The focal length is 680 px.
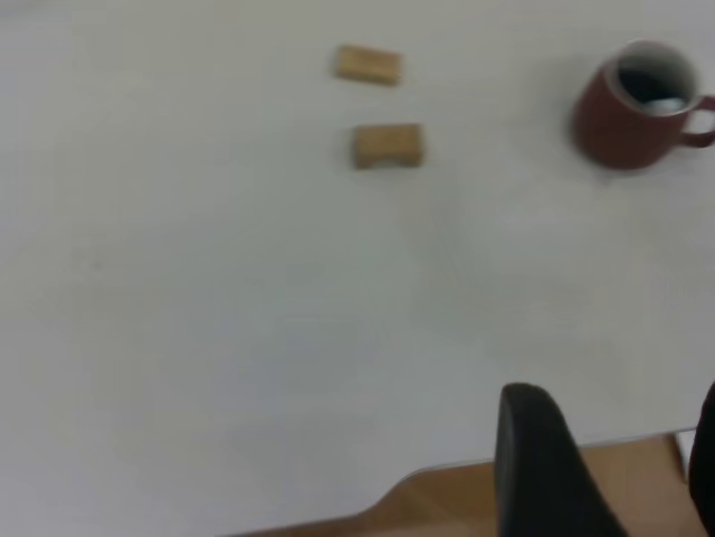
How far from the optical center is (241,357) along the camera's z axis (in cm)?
54.6

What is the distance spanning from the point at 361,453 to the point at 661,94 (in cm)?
38.7

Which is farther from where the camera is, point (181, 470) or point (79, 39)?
point (79, 39)

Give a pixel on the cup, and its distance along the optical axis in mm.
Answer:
(630, 111), 548 mm

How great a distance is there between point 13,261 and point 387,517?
0.36m

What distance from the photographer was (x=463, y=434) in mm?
529

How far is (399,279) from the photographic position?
22.58 inches

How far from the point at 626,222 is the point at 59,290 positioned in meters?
0.48

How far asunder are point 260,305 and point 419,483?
188mm

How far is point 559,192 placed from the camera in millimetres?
606

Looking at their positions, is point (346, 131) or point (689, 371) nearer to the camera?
point (689, 371)

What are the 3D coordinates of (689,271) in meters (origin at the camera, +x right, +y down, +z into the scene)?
(0.274, -0.005, 0.583)

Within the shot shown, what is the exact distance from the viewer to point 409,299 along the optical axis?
0.57 metres

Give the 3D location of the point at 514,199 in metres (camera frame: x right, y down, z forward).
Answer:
(0.131, -0.068, 0.603)

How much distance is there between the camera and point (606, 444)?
52.9 centimetres

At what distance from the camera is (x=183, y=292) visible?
563mm

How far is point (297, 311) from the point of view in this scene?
22.06 inches

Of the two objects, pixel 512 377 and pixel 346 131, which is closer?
pixel 512 377
